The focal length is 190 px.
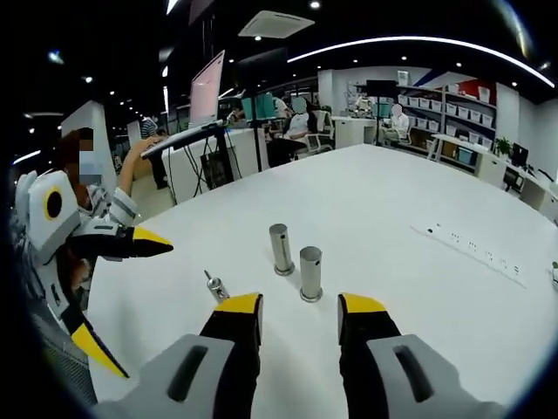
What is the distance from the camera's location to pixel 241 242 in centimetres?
27.9

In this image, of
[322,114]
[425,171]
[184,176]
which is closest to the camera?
[425,171]

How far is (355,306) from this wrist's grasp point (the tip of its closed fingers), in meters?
0.05

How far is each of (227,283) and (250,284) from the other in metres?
0.03

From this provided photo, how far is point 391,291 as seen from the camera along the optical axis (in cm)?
17.6

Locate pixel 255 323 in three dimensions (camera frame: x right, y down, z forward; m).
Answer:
(-0.017, 0.054, 0.078)

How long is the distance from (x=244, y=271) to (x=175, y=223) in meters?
0.23

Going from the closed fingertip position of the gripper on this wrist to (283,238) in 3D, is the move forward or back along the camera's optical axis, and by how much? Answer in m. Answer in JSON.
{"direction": "forward", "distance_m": 0.068}

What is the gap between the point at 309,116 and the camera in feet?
7.31

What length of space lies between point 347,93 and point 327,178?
225.17 inches

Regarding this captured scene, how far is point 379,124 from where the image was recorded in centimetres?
315.0

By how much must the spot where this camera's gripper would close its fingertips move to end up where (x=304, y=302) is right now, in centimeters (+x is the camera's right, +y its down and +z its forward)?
(1.2, 3.4, 5.7)

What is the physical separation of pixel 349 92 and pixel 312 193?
579.5cm

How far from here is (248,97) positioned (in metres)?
1.48

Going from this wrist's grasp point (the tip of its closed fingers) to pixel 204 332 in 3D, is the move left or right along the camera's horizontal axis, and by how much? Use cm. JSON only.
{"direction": "left", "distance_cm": 4.3}

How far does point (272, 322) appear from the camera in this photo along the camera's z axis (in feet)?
0.54

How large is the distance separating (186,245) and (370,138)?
3.80m

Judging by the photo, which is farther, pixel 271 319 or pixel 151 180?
pixel 151 180

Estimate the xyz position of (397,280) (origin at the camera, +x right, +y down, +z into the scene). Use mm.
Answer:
(130, 82, 188)

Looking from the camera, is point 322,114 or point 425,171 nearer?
point 425,171

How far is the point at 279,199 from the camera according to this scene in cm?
39.1

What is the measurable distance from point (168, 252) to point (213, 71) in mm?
547

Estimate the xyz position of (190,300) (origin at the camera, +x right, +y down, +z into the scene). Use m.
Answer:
(-0.122, 0.107, 0.185)

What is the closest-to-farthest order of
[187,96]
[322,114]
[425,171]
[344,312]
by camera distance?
[344,312] → [425,171] → [322,114] → [187,96]

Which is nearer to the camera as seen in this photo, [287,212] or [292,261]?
[292,261]

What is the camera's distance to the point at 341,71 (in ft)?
14.75

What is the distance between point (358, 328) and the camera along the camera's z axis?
2.66 inches
